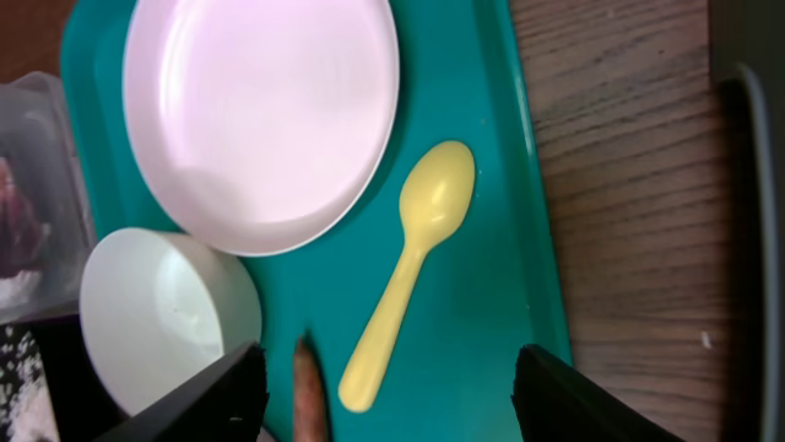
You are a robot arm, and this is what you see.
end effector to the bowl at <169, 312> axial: 14.1 centimetres
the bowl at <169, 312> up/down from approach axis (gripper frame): 9.5 centimetres down
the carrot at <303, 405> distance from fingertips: 15.7 centimetres
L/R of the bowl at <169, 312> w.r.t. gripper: Left
